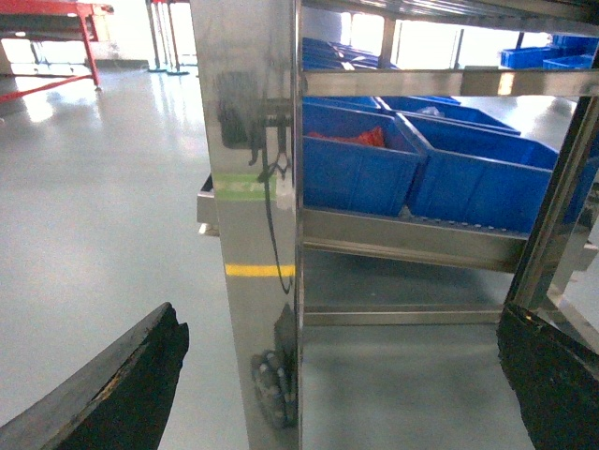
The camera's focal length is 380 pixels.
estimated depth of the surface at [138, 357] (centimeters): 7.6
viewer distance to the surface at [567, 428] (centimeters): 7.6
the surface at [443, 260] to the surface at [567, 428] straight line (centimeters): 91.0
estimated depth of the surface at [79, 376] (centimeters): 7.2
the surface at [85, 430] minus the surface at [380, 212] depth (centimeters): -86.7
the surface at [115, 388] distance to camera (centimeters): 6.9
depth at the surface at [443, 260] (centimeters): 94.0
